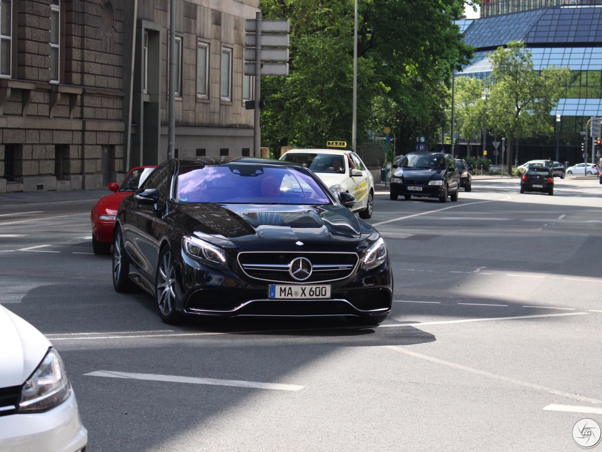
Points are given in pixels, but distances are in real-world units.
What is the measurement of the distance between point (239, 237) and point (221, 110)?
120 feet

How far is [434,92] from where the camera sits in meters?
70.9

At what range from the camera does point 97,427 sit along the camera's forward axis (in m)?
5.12

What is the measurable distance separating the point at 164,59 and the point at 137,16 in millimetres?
2552

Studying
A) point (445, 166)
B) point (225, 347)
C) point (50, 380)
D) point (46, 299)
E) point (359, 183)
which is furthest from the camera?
point (445, 166)

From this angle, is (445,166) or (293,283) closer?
(293,283)

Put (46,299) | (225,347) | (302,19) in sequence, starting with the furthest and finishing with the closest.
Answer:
1. (302,19)
2. (46,299)
3. (225,347)

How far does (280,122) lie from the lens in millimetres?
43949

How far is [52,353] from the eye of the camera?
3.72m

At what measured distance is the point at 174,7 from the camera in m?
33.1

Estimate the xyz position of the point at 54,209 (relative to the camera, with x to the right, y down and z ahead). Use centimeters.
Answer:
(-646, -43, 2521)

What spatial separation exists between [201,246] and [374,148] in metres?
46.9

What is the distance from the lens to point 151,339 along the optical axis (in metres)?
7.74

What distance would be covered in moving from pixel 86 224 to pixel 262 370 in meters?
14.3

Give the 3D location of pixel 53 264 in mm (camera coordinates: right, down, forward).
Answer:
(-3340, 515, 12980)

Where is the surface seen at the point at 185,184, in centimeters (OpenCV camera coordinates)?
(-113, -41, 937)

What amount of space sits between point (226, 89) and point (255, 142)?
18.4 meters

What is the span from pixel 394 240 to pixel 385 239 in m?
0.16

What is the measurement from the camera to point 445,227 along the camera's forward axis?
21.9 meters

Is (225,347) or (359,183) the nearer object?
(225,347)

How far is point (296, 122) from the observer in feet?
141

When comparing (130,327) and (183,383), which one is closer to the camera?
(183,383)

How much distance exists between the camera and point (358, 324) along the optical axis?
8745 millimetres
